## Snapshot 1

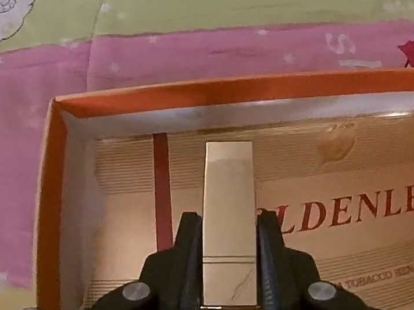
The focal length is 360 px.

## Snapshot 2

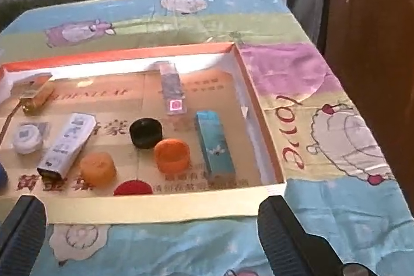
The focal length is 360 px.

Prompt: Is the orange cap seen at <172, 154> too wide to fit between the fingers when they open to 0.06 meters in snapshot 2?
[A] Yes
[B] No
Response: [B] No

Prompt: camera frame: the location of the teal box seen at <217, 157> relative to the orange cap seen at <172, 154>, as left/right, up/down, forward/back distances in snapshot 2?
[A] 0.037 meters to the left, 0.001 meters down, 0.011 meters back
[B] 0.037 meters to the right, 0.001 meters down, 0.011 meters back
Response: [B] 0.037 meters to the right, 0.001 meters down, 0.011 meters back

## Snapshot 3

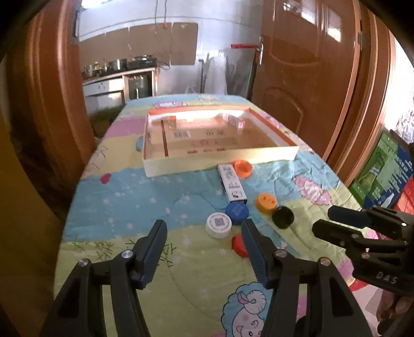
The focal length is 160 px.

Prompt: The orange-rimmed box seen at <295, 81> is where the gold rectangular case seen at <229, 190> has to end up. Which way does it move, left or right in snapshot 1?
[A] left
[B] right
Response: [B] right

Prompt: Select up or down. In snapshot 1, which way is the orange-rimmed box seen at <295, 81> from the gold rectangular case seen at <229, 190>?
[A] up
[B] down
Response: [A] up

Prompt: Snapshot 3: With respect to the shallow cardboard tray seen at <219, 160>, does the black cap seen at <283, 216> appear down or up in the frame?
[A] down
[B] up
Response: [A] down

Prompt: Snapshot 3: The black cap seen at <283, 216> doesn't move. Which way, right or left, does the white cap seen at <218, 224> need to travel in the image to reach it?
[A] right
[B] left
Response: [A] right

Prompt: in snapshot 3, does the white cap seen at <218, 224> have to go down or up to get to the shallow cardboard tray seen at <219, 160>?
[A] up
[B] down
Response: [A] up

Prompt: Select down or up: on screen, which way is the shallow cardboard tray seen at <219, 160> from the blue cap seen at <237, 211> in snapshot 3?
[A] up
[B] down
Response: [A] up

